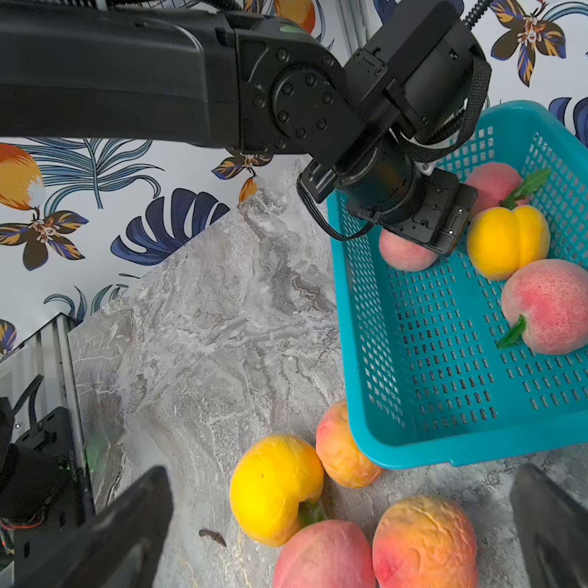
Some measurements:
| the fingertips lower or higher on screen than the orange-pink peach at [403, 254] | lower |
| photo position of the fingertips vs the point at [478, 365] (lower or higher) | lower |
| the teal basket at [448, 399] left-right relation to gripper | right |
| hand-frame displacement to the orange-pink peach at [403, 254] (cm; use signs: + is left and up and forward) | [-6.3, -5.5, 30.4] |
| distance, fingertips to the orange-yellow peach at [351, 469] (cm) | 20.5 |
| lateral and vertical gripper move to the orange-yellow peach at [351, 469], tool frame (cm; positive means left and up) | [-0.4, -16.1] |
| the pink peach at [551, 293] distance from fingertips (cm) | 26.5 |
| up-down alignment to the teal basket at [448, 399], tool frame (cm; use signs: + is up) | -15.3 |
